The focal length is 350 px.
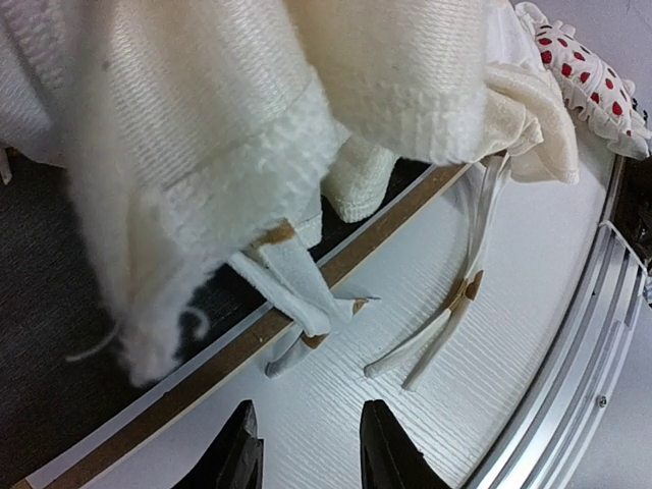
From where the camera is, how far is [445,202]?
0.27 meters

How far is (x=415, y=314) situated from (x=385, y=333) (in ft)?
0.09

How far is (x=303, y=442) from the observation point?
20.0 cm

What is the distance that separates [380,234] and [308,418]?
0.449 feet

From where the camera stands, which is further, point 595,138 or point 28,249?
point 595,138

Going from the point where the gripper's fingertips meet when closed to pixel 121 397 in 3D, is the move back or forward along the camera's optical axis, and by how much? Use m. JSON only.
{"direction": "forward", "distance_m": 0.043}

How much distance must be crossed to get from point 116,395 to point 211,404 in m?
0.08

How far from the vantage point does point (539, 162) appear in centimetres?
19.7

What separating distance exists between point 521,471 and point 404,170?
0.803ft

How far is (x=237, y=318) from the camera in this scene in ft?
0.53

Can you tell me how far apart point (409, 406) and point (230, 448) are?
0.604ft

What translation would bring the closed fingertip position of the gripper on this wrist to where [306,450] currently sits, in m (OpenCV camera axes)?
(-0.006, 0.086, 0.106)

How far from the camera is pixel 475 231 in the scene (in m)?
0.27

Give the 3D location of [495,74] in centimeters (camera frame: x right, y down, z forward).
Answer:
(9.4, -8.5, 15.1)

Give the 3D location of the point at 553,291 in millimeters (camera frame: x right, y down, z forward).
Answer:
(213, 48, 259)

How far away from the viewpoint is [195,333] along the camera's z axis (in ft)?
0.51

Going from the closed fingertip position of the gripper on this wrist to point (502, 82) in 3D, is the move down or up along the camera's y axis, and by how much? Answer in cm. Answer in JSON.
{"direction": "up", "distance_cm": 13.6}

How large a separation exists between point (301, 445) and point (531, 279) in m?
0.23

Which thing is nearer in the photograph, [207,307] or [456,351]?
[207,307]

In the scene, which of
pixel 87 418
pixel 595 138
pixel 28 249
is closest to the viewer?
pixel 87 418

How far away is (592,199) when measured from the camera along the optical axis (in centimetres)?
30.5

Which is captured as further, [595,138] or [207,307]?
[595,138]

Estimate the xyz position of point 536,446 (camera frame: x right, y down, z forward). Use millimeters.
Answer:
(174, 165, 202)

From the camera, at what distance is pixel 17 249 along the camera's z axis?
157 mm

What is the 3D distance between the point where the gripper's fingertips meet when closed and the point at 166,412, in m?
0.06

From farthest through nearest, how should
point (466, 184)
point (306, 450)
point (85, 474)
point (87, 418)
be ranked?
point (466, 184)
point (306, 450)
point (87, 418)
point (85, 474)

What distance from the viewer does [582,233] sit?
286mm
